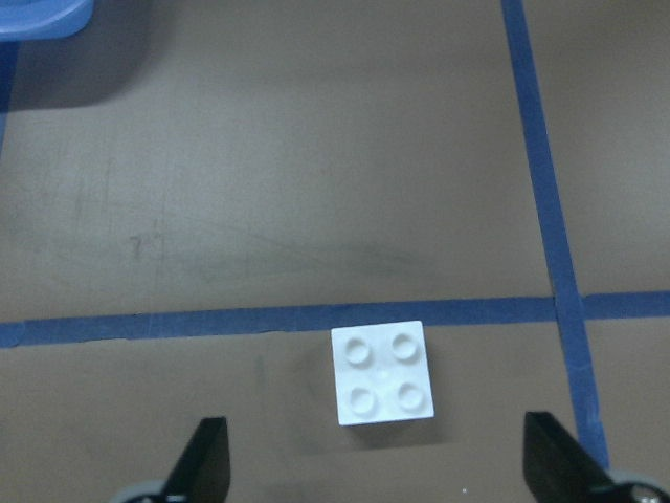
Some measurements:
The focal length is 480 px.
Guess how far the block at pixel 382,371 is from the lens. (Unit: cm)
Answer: 16.5 cm.
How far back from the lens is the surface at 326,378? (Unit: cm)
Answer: 18.3 cm.
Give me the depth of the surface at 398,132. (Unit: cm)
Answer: 21.2 cm.
